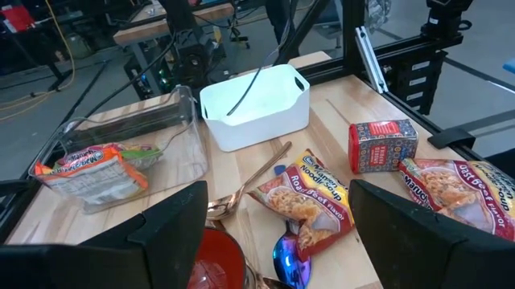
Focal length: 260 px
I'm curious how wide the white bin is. Best guess: 18.6 centimetres.
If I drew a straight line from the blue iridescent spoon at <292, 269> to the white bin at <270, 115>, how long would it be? I get 25.5 centimetres.
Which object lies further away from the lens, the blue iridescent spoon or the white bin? The white bin.
